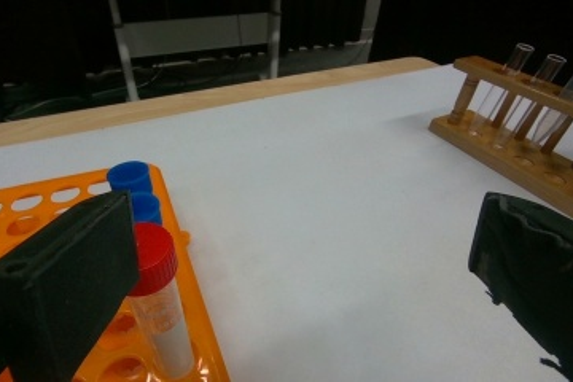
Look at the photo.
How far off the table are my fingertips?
123 millimeters

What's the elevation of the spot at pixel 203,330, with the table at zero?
47 millimeters

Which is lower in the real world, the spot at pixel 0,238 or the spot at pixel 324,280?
the spot at pixel 324,280

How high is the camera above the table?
201 millimeters

